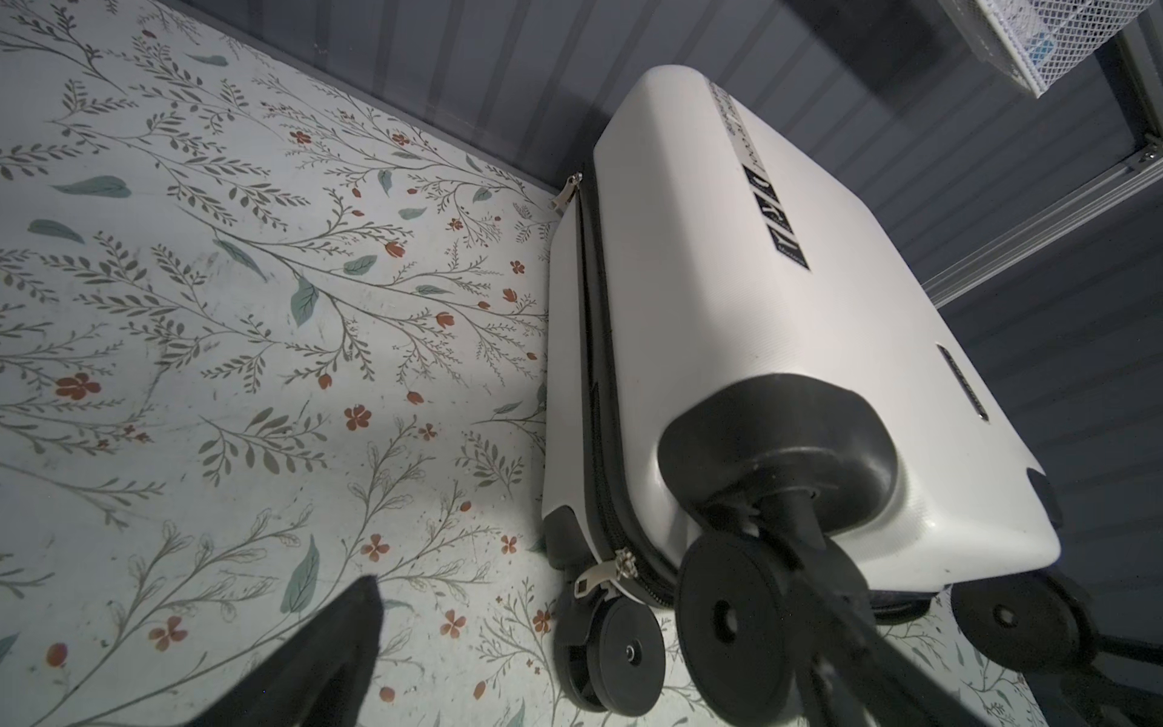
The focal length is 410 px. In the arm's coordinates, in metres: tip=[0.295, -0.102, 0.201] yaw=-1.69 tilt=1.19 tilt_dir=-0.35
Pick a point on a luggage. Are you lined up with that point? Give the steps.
Luggage: at (785, 353)
Where the gripper would land if lowered straight down: (409, 663)
Offset right in the image ≈ 0.084 m
Offset up in the image ≈ 0.087 m
Image right, in the arm's axes = (cos(yaw), sin(yaw)) = (cos(-1.69), sin(-1.69)) = (-0.119, -0.993)
Image up, in the arm's axes = (-sin(yaw), cos(yaw)) = (0.993, -0.119)
Move = offset right × image right + offset up × image up = 0.084 × (-0.119, -0.993) + 0.087 × (0.993, -0.119) = (0.076, -0.094) m
New position = tip + move = (0.295, -0.102) + (0.076, -0.094) = (0.371, -0.196) m
Distance to move = √(0.076² + (-0.094)²) = 0.121 m
Lined up (within 0.02 m)? 0.121 ≥ 0.02, so no
